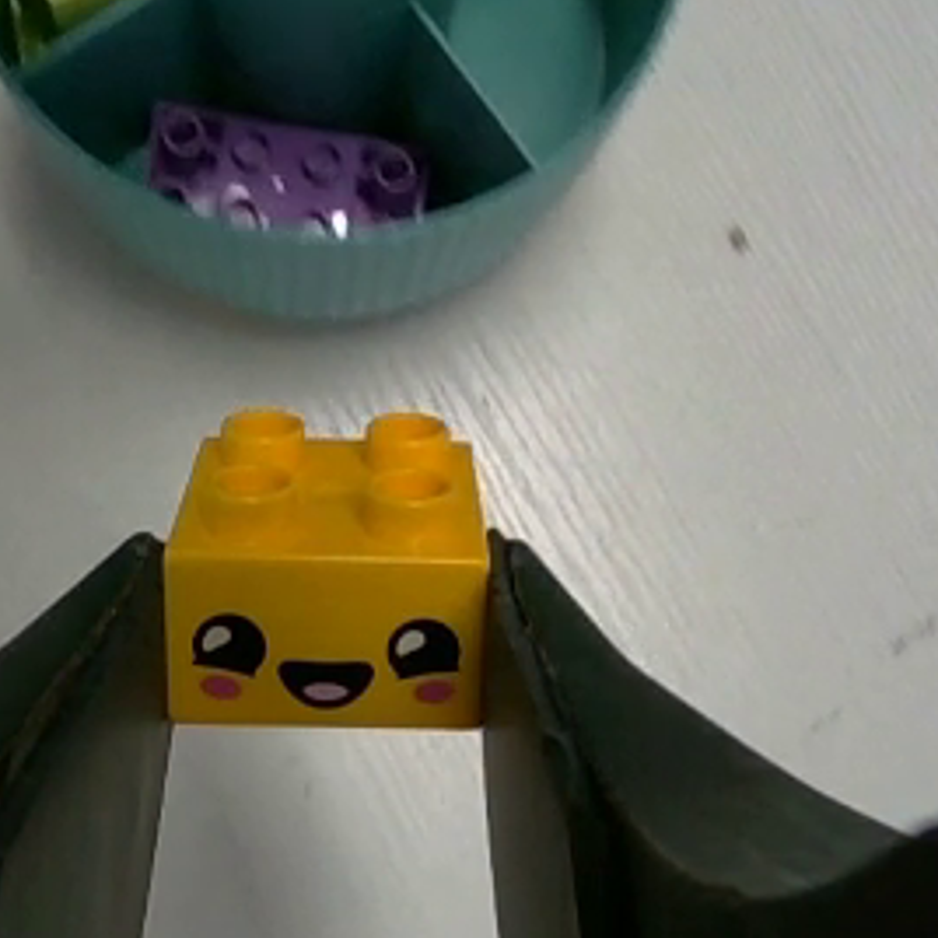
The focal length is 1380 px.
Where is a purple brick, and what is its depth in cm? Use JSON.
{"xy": [236, 169], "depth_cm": 29.3}
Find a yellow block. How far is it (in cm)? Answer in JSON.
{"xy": [323, 558], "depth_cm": 13.1}
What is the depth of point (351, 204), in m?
0.30
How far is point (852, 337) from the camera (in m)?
0.36
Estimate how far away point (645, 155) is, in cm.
36.7
